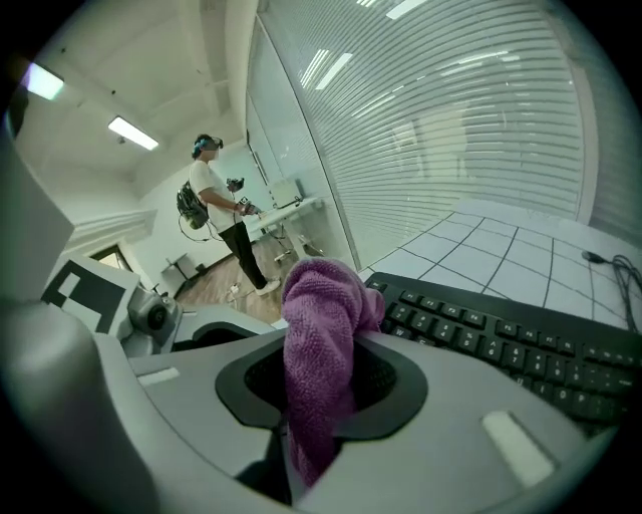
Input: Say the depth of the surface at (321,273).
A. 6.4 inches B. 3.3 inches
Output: B. 3.3 inches
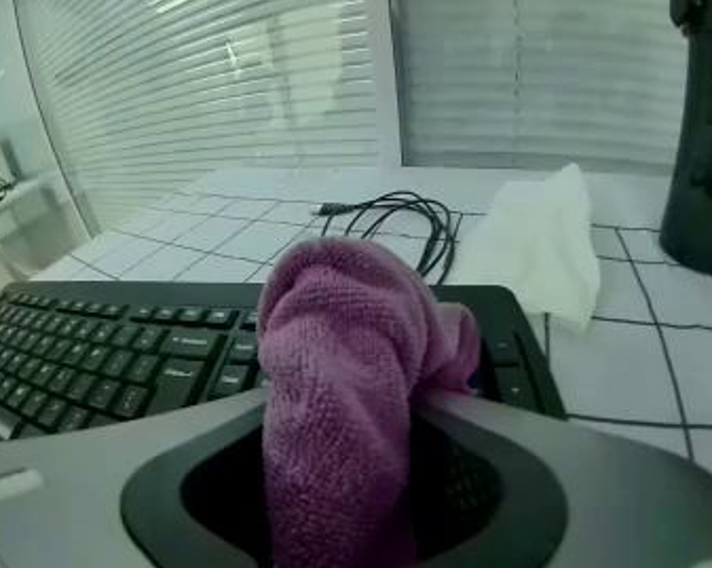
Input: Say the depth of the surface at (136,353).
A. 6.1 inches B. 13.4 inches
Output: A. 6.1 inches
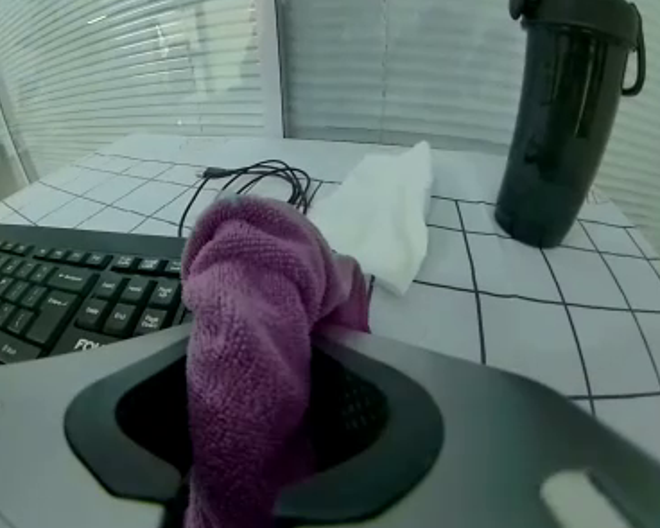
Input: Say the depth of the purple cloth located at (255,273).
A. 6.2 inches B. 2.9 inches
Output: B. 2.9 inches
